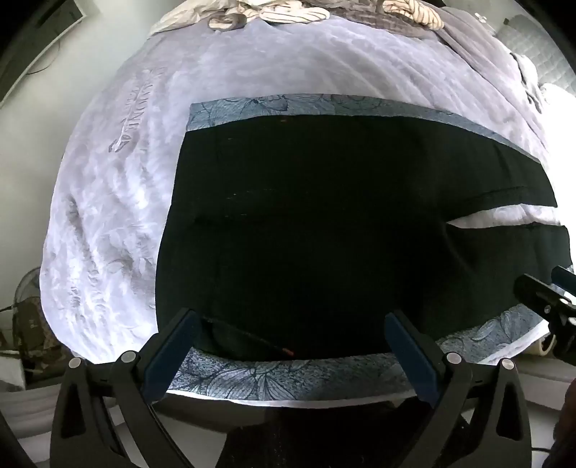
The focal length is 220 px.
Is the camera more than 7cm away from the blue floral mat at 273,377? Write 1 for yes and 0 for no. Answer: 1
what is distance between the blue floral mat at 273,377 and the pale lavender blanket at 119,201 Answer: It comes to 31.7cm.
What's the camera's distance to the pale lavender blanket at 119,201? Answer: Maybe 26.1cm.
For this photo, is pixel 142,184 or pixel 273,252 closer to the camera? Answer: Pixel 273,252.
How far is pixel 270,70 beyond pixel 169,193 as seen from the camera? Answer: The gap is 4.0cm.
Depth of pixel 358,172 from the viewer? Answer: Roughly 23.2cm from the viewpoint.
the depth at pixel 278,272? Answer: 20.6cm from the camera.
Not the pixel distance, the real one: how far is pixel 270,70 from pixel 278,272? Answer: approx 34.4cm
